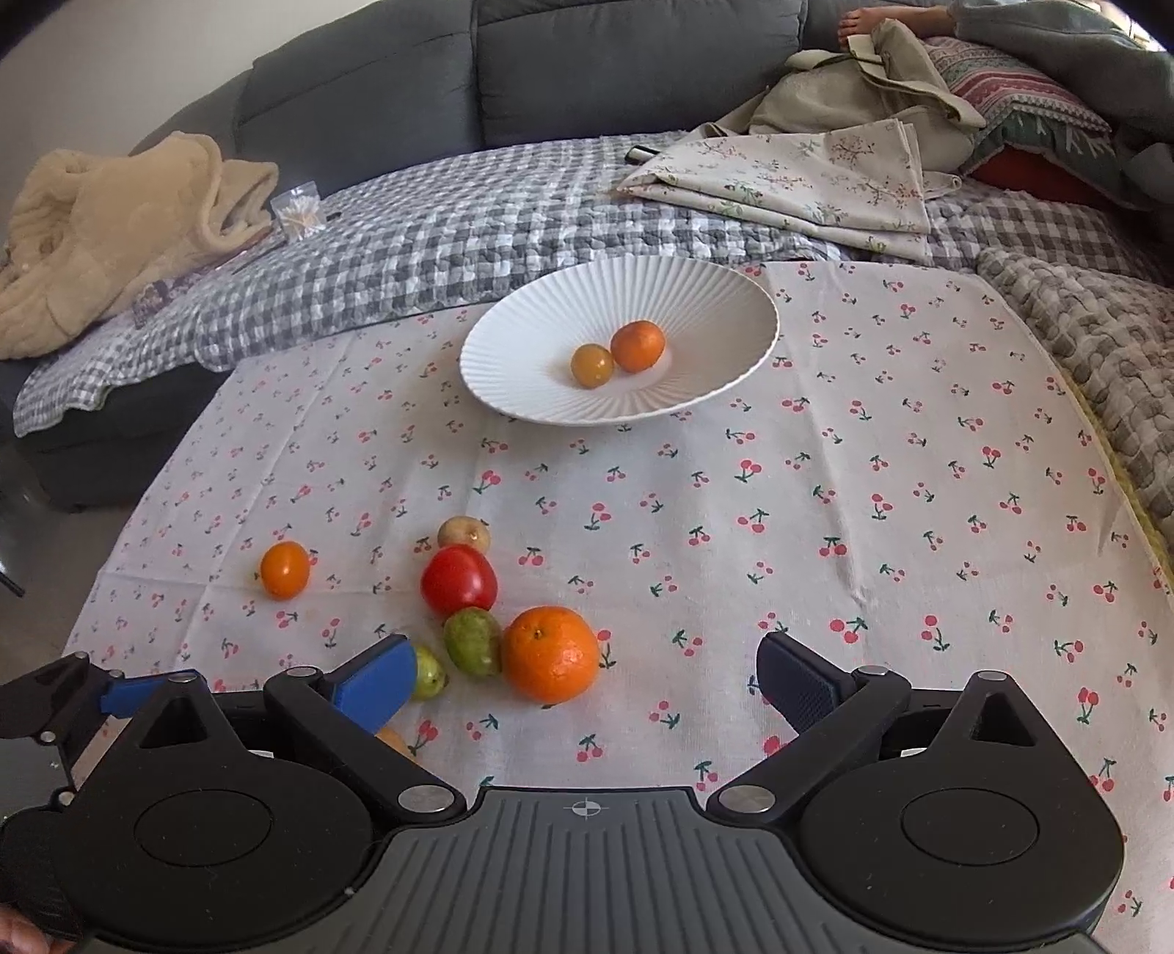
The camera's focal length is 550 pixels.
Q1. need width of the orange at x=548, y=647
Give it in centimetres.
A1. 4.0 cm

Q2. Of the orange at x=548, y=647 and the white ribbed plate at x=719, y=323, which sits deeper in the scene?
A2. the white ribbed plate

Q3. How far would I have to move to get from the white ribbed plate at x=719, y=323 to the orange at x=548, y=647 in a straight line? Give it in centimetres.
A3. 25.8 cm

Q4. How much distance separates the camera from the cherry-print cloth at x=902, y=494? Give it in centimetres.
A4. 26.4 cm

